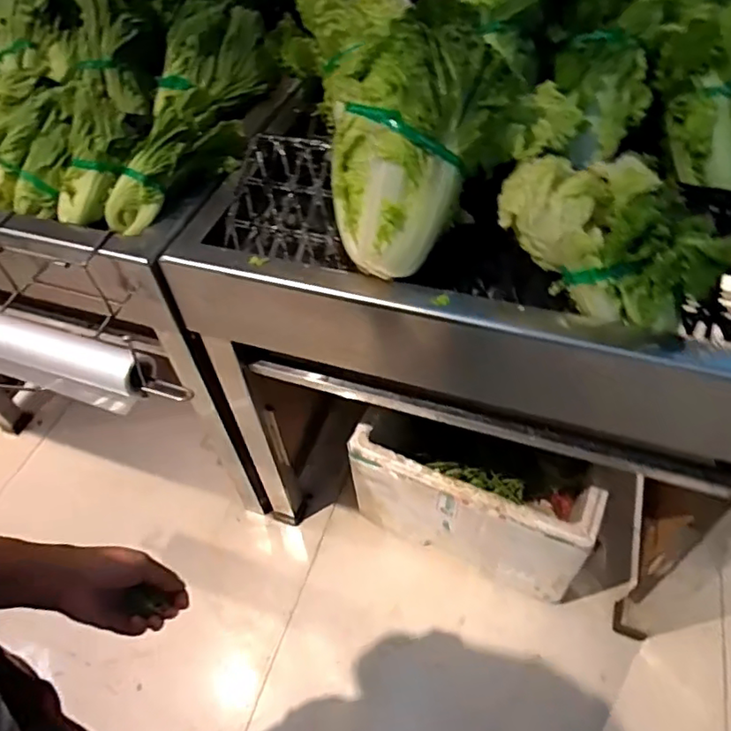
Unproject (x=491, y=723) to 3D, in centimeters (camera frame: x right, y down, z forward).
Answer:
(22.9, 65.3, 112.0)

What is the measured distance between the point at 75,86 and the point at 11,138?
11.7 cm

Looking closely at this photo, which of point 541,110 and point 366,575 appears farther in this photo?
point 366,575

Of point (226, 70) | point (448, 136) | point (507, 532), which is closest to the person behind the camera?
point (448, 136)

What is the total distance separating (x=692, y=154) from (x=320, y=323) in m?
0.492

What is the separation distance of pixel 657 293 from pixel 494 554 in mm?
791

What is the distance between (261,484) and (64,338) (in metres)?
0.708

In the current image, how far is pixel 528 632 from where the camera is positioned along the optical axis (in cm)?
121.9

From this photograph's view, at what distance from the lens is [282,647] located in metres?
1.240

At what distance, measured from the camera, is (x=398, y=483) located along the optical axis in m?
1.122

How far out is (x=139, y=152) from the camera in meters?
0.759

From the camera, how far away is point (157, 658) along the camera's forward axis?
1.234 meters

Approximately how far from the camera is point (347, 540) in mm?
1359

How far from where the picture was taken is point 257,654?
123.5 centimetres

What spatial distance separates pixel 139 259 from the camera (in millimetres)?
739

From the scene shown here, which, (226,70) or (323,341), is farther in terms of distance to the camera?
(226,70)

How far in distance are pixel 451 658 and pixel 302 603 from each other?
1.068 feet

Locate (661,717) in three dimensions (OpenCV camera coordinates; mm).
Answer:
(550, 653, 1151)

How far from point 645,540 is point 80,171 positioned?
118.5 centimetres

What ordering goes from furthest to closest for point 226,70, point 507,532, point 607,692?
point 607,692 > point 507,532 > point 226,70

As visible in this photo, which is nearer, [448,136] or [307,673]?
[448,136]

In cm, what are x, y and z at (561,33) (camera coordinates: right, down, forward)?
(24.9, -42.4, 73.4)

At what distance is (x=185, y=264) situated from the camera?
728 millimetres
